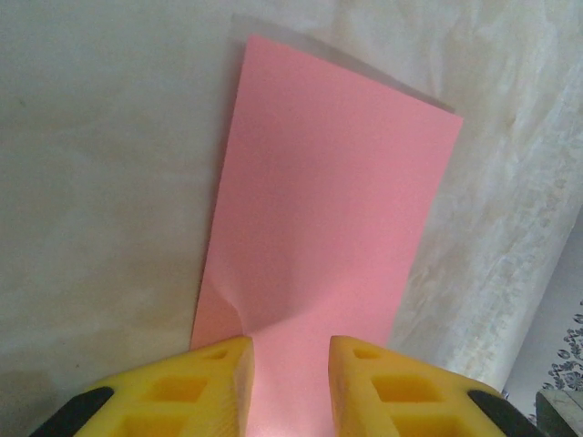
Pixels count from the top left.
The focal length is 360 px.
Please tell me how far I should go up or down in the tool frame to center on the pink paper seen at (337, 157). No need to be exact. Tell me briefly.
Shift 5 centimetres up.
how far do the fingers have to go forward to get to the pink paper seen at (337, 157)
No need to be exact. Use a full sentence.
The forward offset of the pink paper seen at (337, 157) from the gripper's fingertips along the gripper's axis is 2 centimetres.
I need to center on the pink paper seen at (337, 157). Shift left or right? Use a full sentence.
The pink paper seen at (337, 157) is positioned to the gripper's right.
